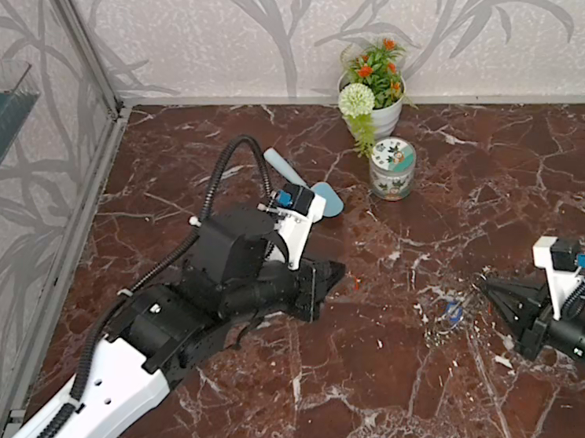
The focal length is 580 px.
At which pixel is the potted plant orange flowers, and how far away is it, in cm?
(372, 88), 106.5 cm
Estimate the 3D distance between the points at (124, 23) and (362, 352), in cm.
76.3
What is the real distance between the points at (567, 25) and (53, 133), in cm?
100.7
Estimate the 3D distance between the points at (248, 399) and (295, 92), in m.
0.653
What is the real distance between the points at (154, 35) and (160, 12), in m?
0.063
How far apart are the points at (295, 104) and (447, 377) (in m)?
0.655
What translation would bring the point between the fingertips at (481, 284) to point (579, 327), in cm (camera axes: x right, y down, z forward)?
9.9, 3.2, -8.1
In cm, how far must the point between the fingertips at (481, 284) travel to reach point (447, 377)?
19.9
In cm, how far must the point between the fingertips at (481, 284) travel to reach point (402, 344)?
21.2
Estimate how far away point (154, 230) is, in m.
1.040
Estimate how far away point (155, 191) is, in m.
1.096
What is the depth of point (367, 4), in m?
1.108
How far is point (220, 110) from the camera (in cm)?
123.6
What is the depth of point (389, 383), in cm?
86.7
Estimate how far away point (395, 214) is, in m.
1.073
